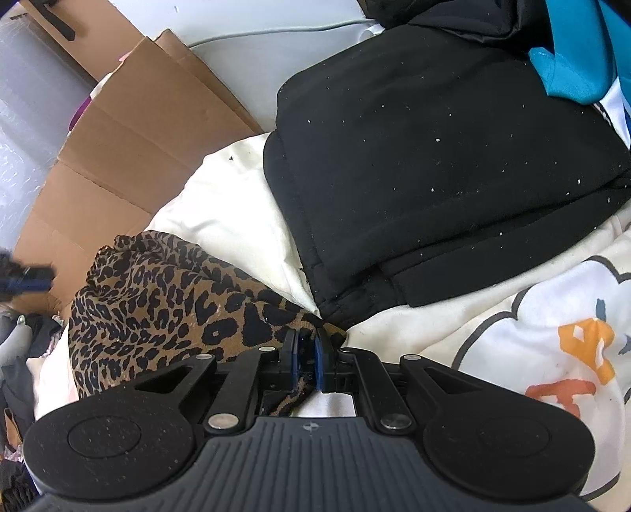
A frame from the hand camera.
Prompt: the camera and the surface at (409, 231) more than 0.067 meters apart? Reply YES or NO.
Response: YES

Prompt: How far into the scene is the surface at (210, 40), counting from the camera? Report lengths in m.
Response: roughly 0.270 meters

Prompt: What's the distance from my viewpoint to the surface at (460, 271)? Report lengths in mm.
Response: roughly 140 millimeters

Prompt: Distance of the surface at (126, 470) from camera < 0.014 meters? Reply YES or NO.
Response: NO

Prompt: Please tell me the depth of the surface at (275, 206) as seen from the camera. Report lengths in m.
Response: roughly 0.251 meters

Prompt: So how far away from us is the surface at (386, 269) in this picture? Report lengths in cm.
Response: roughly 16.0 centimeters

